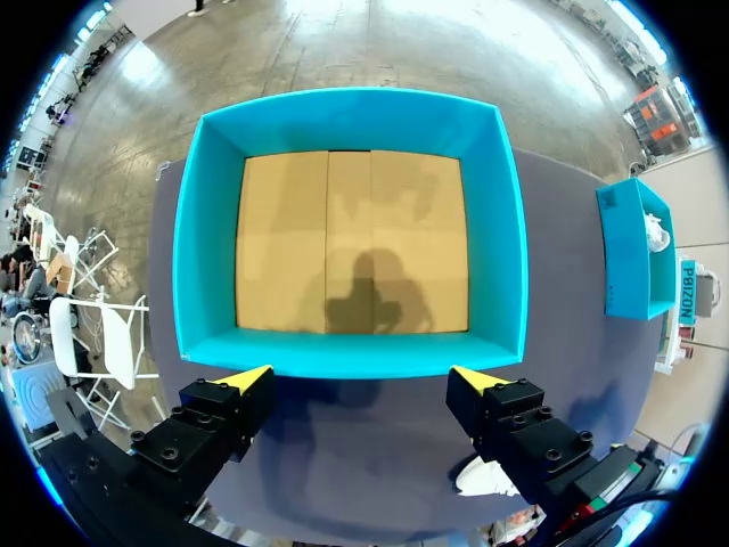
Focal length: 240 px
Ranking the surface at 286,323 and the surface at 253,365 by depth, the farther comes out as the surface at 286,323.
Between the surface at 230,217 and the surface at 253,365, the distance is 0.229 m.
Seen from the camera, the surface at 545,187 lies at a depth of 0.345 m.
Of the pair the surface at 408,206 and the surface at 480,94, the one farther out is the surface at 480,94.
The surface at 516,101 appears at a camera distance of 1.104 m.
